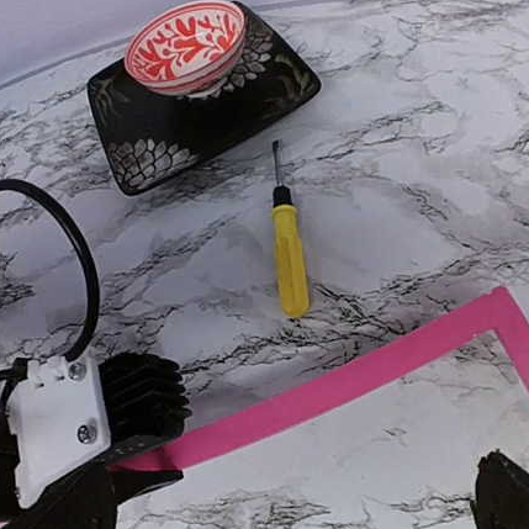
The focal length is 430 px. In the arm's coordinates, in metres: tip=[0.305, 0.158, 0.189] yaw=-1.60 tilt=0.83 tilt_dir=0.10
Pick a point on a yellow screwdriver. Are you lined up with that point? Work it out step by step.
Yellow screwdriver: at (292, 276)
Where the gripper would land, going straight down: (334, 452)
Offset right in the image ≈ -0.022 m
Offset up in the image ≈ 0.116 m
Image right, in the arm's axes = (cos(yaw), sin(yaw)) = (cos(-1.60), sin(-1.60)) = (-0.029, -1.000)
Image up, in the arm's axes = (-sin(yaw), cos(yaw)) = (1.000, -0.029)
Move = offset right × image right + offset up × image up = -0.022 × (-0.029, -1.000) + 0.116 × (1.000, -0.029) = (0.117, 0.019) m
Target = tip + move = (0.305, 0.158) + (0.117, 0.019) = (0.422, 0.177) m
Distance to move = √(0.117² + 0.019²) = 0.119 m
Lined up (within 0.02 m)? 0.119 ≥ 0.02, so no
